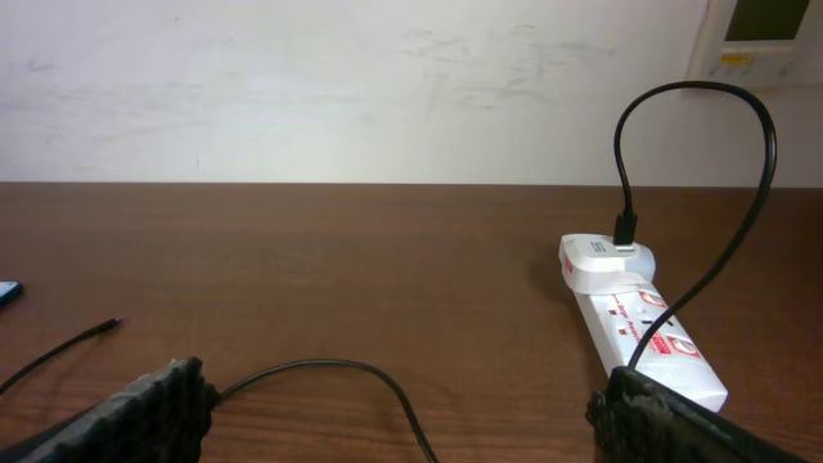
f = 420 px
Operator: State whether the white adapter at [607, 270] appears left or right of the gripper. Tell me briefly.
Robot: Looks like right.
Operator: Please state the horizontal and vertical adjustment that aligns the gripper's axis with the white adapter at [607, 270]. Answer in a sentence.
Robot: Go 16.1 centimetres right and 9.9 centimetres down.
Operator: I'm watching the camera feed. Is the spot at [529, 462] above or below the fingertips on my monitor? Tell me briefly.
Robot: The spot at [529, 462] appears below the fingertips in the image.
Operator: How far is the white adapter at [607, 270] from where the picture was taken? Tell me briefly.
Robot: Maybe 33.7 centimetres.
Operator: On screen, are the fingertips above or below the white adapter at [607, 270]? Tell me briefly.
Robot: In the photo, the fingertips are below the white adapter at [607, 270].
